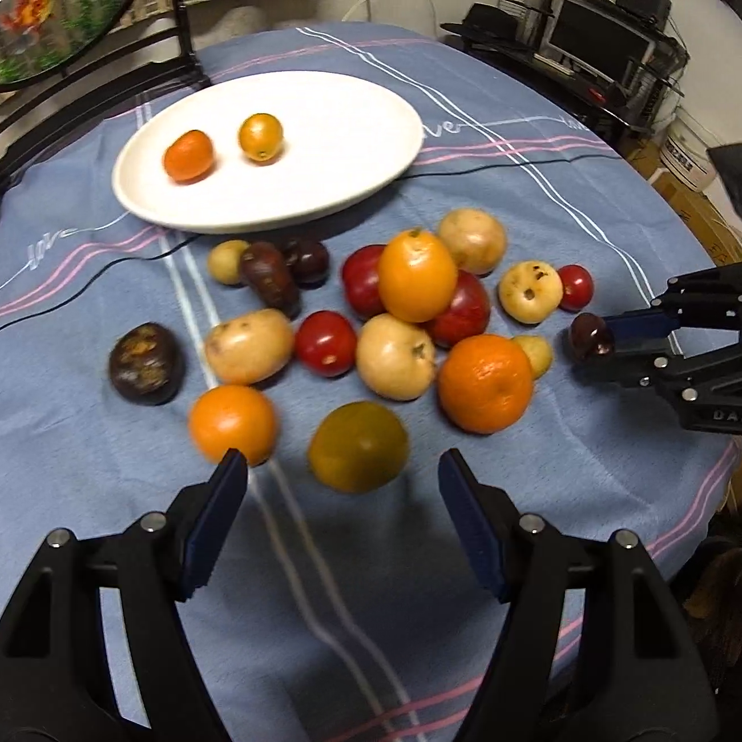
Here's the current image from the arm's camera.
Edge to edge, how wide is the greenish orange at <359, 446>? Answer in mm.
Just about 44 millimeters.
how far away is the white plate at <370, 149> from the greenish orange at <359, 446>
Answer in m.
About 0.242 meters apart.
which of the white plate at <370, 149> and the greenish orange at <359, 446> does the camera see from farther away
The white plate, it's more distant.
